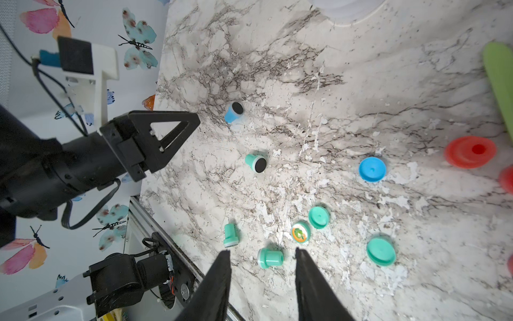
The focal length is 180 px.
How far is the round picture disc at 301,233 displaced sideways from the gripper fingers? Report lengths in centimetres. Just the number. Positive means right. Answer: 5.8
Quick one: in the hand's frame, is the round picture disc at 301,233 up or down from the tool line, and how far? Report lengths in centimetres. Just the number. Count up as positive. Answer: -10.6
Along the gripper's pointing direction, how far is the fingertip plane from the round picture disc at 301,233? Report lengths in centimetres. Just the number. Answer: 11.6
